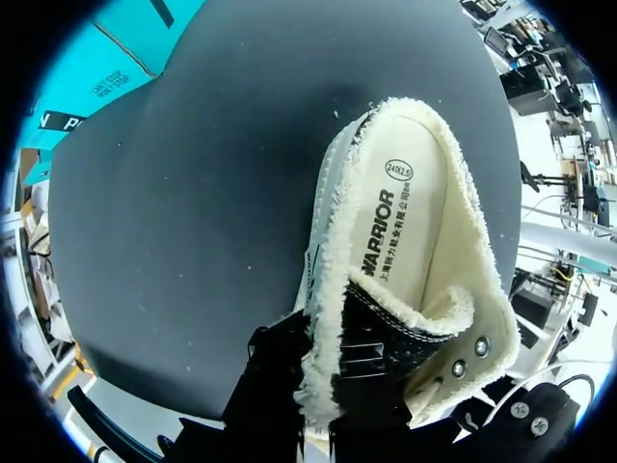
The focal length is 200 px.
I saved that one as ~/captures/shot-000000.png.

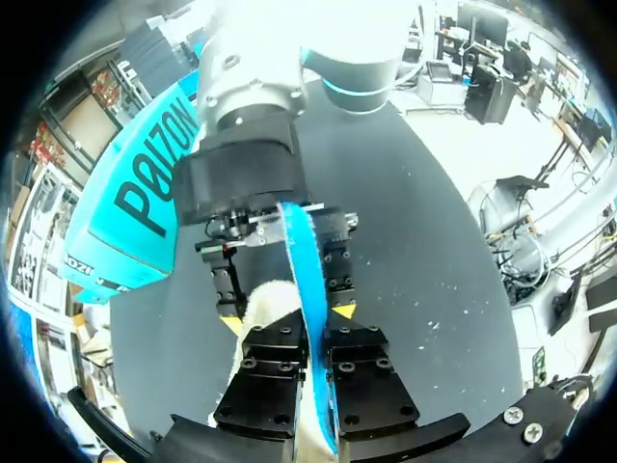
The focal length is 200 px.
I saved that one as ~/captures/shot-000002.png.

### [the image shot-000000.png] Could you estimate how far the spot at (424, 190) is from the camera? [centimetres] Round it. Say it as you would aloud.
eleven centimetres

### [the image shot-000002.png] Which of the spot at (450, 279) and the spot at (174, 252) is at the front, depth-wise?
the spot at (450, 279)

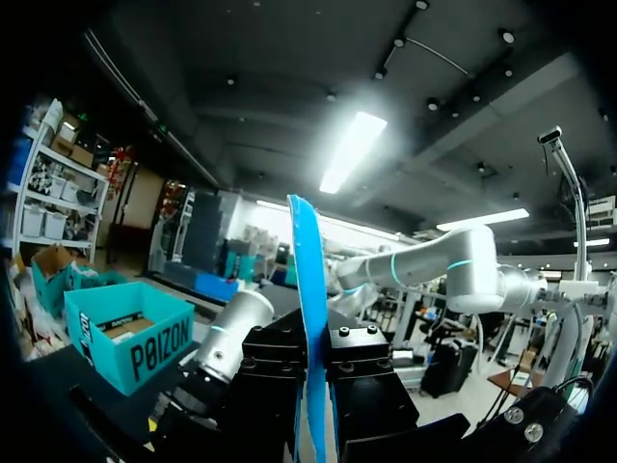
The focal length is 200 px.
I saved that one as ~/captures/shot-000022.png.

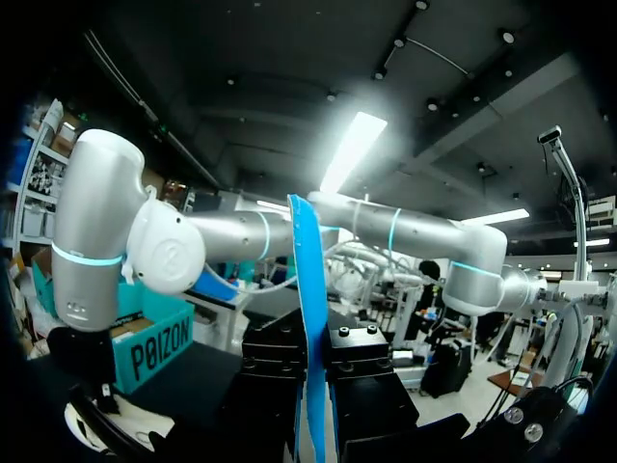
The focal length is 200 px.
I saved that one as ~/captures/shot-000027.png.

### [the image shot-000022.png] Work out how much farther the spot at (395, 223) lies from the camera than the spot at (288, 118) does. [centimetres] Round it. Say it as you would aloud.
two hundred centimetres

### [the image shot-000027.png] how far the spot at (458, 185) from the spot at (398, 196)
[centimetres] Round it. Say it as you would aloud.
one hundred thirty-six centimetres

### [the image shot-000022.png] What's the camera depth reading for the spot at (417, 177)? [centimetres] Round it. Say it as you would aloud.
two hundred seventy-five centimetres

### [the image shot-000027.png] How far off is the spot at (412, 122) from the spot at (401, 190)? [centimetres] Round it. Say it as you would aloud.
one hundred sixty-six centimetres

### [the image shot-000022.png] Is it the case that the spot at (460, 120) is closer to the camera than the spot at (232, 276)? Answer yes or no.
yes

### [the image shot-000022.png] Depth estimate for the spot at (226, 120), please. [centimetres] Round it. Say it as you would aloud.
two hundred forty-nine centimetres

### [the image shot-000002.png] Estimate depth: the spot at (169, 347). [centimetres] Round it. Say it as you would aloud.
nineteen centimetres

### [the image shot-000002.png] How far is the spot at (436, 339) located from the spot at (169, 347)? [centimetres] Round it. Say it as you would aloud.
thirty-one centimetres

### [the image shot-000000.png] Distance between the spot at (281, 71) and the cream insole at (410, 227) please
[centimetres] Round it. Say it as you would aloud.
fourteen centimetres

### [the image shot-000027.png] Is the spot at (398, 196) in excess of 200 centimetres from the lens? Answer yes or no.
yes

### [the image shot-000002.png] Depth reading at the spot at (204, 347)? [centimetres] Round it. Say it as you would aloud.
eighteen centimetres

